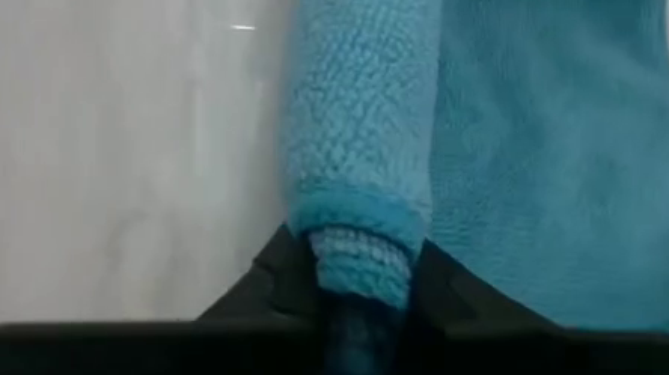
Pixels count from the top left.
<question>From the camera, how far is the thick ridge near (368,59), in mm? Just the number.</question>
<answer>87</answer>
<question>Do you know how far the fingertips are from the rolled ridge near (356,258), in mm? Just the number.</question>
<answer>39</answer>
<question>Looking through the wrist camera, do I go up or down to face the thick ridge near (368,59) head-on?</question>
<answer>up</answer>
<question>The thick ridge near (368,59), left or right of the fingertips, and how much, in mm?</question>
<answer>1 to the right</answer>
